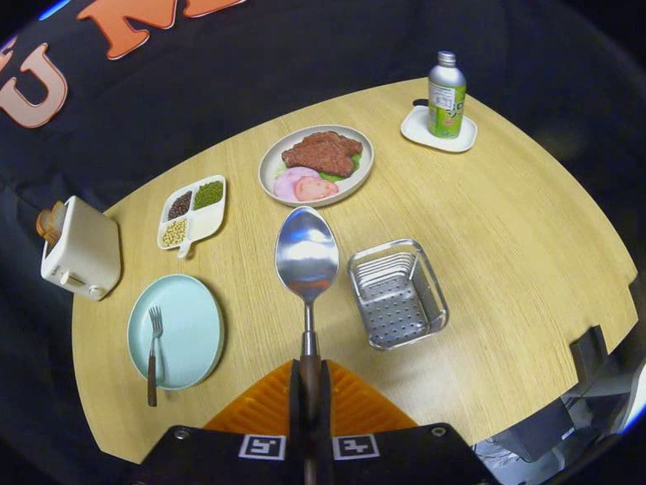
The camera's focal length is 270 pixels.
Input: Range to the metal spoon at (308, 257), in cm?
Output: ~16.7 centimetres
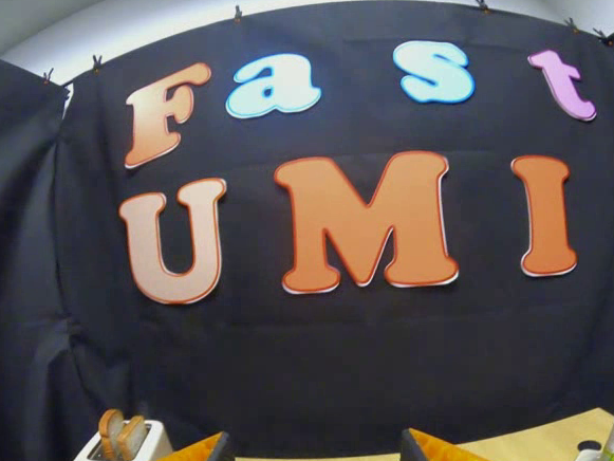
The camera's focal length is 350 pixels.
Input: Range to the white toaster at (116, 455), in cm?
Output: ~34.6 centimetres
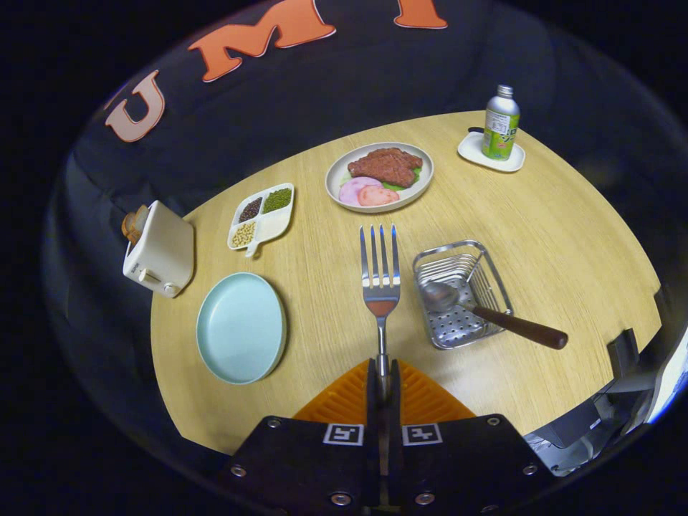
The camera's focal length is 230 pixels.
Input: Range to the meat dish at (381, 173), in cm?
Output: ~39.0 centimetres
